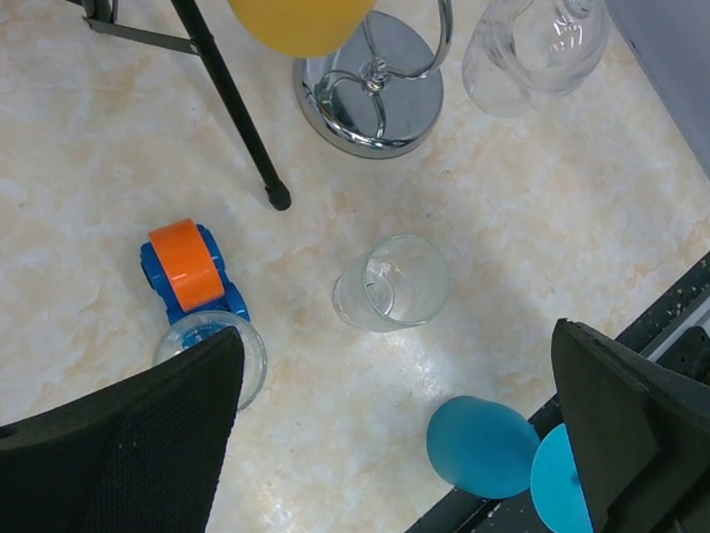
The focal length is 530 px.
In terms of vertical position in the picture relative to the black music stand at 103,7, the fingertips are further down.
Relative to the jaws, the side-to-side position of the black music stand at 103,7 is 23.2 centimeters left.
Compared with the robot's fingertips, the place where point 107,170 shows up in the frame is higher.
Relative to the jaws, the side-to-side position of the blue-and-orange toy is 15.4 centimeters left.
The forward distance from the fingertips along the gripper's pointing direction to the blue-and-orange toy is 15.7 centimeters.
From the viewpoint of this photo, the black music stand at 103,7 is 40.0 centimeters away.
